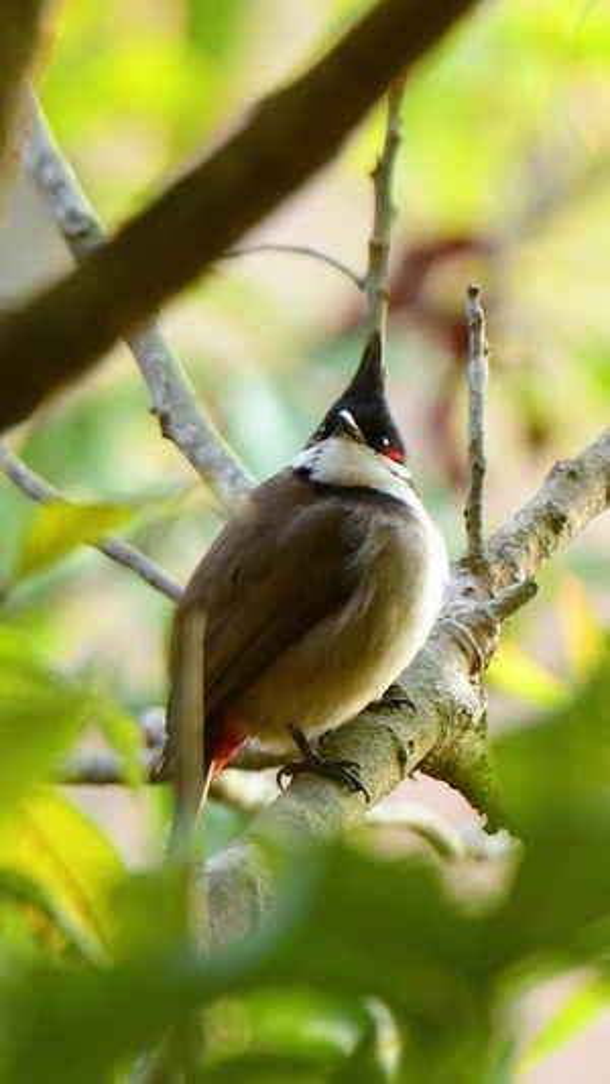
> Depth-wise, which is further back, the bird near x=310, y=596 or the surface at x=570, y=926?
the bird near x=310, y=596
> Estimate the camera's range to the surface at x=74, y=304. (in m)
0.343 m
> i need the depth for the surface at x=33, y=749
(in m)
0.344 m
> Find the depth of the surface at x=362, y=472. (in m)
0.785 m
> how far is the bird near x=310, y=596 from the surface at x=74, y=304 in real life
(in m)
0.396 m
